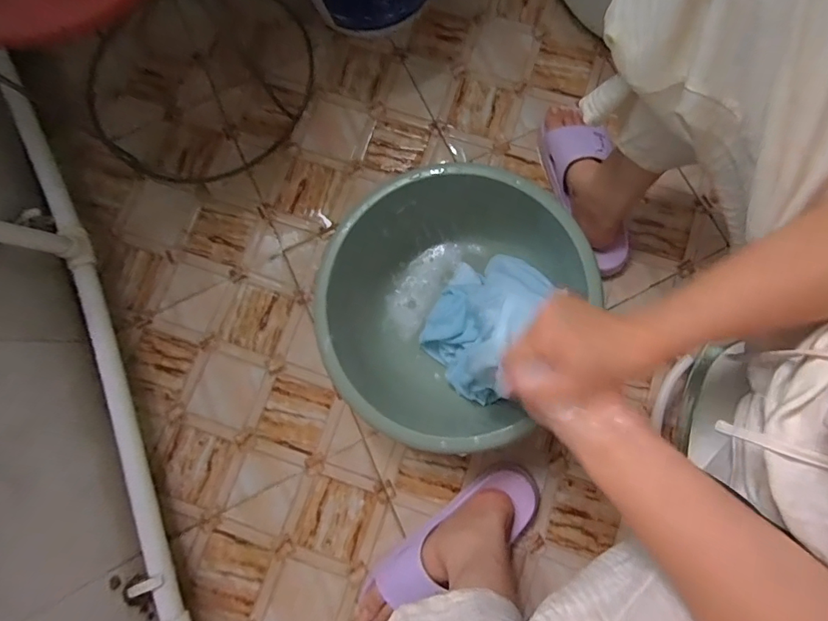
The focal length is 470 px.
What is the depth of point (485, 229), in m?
0.554
